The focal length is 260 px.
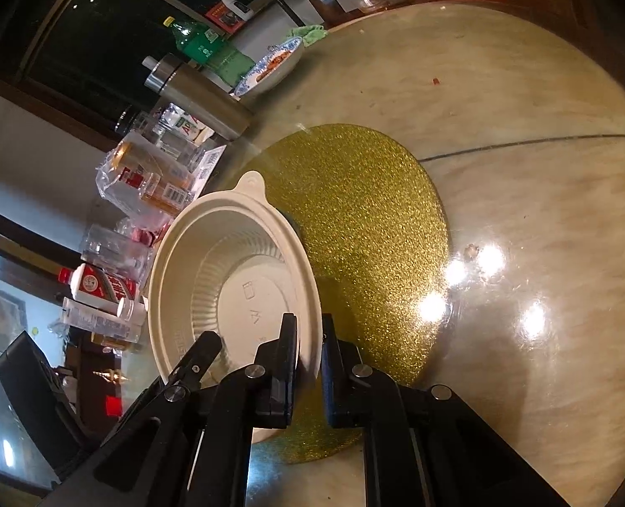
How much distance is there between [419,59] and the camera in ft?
0.747

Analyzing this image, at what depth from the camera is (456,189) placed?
16.1cm

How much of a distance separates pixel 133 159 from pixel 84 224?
1609mm

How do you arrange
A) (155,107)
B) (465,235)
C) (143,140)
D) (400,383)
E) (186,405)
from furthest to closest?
(155,107) > (143,140) > (465,235) > (400,383) > (186,405)

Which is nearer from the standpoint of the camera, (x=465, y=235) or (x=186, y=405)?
(x=186, y=405)

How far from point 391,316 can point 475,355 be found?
0.058 metres

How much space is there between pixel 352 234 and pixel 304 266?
0.276 feet

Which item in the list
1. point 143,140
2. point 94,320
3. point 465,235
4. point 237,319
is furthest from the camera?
point 143,140

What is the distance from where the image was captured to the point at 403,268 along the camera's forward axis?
0.487 feet

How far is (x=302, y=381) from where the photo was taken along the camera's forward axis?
3.77 inches

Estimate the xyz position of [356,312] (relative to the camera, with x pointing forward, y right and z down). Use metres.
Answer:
(0.157, 0.028, 0.037)

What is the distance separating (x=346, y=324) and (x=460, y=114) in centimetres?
20.0

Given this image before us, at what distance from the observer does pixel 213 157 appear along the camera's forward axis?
42.0 centimetres

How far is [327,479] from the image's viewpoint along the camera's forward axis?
0.135 metres

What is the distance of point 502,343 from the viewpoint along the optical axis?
0.111 metres

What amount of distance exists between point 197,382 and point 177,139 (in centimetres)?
47.7

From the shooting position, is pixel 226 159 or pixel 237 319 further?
pixel 226 159

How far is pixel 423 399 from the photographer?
0.222 ft

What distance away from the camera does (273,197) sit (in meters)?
0.256

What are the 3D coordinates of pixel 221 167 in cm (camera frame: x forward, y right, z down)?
(41.8, -15.9, -15.2)

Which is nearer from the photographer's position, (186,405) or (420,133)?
(186,405)

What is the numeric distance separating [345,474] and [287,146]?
31.5 cm

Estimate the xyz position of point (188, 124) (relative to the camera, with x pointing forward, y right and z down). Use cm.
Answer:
(66.3, -37.8, -40.1)
